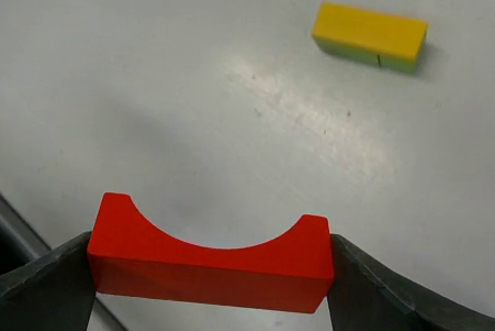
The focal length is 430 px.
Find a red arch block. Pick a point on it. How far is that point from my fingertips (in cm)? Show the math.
Where the fingertips would meet: at (211, 243), depth ≈ 14.9 cm
Red arch block: at (198, 258), depth ≈ 13.0 cm
Ahead = object depth - fingertip depth = 13.0 - 14.9 = -1.9 cm
Right of the fingertips ≈ -0.3 cm
Down from the fingertips ≈ 0.2 cm
Total distance = √(ahead² + right² + down²) = √((-1.9)² + (-0.3)² + 0.2²) = 1.9 cm
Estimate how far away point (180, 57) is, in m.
0.401
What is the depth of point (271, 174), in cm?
36.4
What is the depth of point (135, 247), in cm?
13.0
